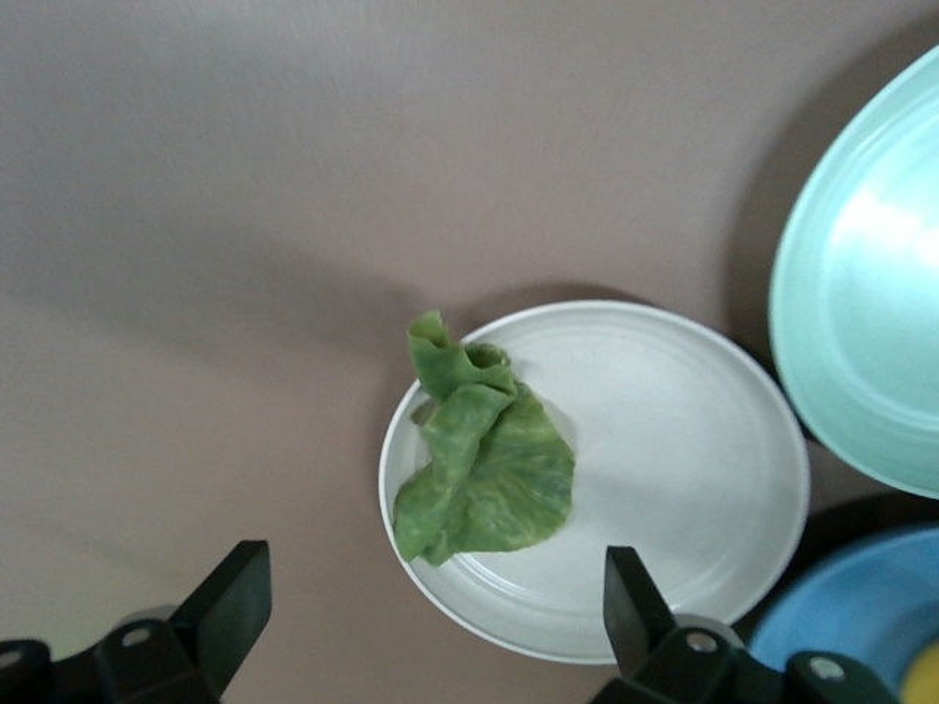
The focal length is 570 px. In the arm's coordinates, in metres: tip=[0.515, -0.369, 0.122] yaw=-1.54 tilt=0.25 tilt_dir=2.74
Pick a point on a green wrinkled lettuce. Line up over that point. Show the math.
Green wrinkled lettuce: at (484, 462)
Where the gripper would land: (473, 431)
Offset right in the image: about 0.002 m
Offset up in the image: about -0.027 m
Image right, in the arm's axes = (cos(yaw), sin(yaw)) = (cos(-1.54), sin(-1.54)) = (0.031, -1.000)
Image up, in the arm's axes = (-sin(yaw), cos(yaw)) = (1.000, 0.031)
Move = offset right * image right + offset up * image up = 0.002 * (0.031, -1.000) + (-0.027) * (1.000, 0.031) = (-0.027, -0.003) m
Goal = tip + move = (0.515, -0.369) + (-0.027, -0.003) = (0.488, -0.372) m
Length of the move = sqrt((-0.027)^2 + (-0.003)^2) = 0.027 m
Lined up already (within 0.02 m)? 0.027 >= 0.02, so no
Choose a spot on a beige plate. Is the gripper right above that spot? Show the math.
Beige plate: at (674, 470)
Where the gripper would land: (473, 431)
Offset right in the image: about 0.095 m
Offset up in the image: about -0.031 m
Image right, in the arm's axes = (cos(yaw), sin(yaw)) = (cos(-1.54), sin(-1.54)) = (0.031, -1.000)
Image up, in the arm's axes = (-sin(yaw), cos(yaw)) = (1.000, 0.031)
Move = offset right * image right + offset up * image up = 0.095 * (0.031, -1.000) + (-0.031) * (1.000, 0.031) = (-0.028, -0.096) m
Goal = tip + move = (0.515, -0.369) + (-0.028, -0.096) = (0.487, -0.465) m
Length of the move = sqrt((-0.028)^2 + (-0.096)^2) = 0.100 m
Lined up (within 0.02 m)? 0.100 >= 0.02, so no
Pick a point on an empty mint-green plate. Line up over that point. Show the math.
Empty mint-green plate: at (882, 294)
Where the gripper would land: (473, 431)
Offset right in the image: about 0.172 m
Offset up in the image: about 0.058 m
Image right, in the arm's axes = (cos(yaw), sin(yaw)) = (cos(-1.54), sin(-1.54)) = (0.031, -1.000)
Image up, in the arm's axes = (-sin(yaw), cos(yaw)) = (1.000, 0.031)
Move = offset right * image right + offset up * image up = 0.172 * (0.031, -1.000) + 0.058 * (1.000, 0.031) = (0.063, -0.170) m
Goal = tip + move = (0.515, -0.369) + (0.063, -0.170) = (0.578, -0.539) m
Length of the move = sqrt(0.063^2 + (-0.170)^2) = 0.181 m
Lined up already (within 0.02 m)? 0.181 >= 0.02, so no
